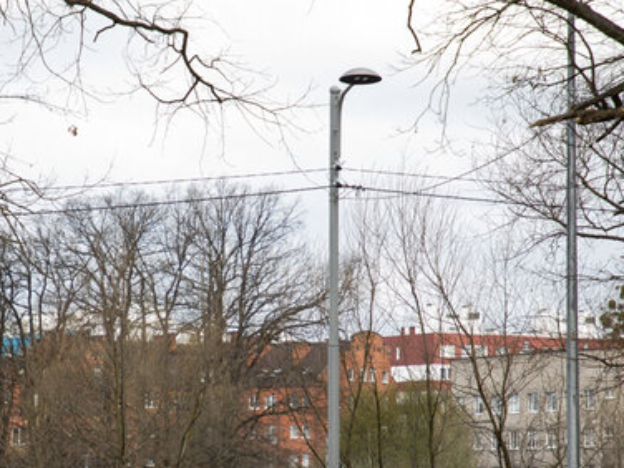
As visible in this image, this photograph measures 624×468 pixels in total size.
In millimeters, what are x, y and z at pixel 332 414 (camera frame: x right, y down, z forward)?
(316, 2742, 21204)

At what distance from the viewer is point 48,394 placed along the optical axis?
26.7 m

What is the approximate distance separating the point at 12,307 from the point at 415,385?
1278 inches

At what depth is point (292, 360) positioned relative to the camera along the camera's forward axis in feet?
175

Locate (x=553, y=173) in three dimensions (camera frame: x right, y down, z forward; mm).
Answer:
(3225, -804, 19115)

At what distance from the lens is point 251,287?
56.1m

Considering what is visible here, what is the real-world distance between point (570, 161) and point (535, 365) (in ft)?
26.2

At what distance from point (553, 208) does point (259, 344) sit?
113 ft

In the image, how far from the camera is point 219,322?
3514 cm

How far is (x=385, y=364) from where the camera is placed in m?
29.9

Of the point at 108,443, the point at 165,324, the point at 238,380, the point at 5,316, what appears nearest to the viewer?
the point at 108,443

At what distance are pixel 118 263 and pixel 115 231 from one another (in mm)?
2511

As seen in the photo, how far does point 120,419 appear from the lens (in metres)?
24.5

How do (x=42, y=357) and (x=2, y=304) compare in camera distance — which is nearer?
(x=42, y=357)

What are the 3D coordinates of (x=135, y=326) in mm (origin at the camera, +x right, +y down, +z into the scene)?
(-3575, 1862, 27989)

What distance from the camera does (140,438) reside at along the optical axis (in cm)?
2719

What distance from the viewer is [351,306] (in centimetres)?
2727

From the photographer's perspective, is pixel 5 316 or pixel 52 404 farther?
pixel 5 316

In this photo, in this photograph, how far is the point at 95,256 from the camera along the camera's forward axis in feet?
81.7

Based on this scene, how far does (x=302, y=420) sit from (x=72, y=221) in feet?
36.2

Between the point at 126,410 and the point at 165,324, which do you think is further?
the point at 165,324

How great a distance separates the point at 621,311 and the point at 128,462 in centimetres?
993

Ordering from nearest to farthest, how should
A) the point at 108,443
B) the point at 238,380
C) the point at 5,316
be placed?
the point at 108,443 < the point at 238,380 < the point at 5,316
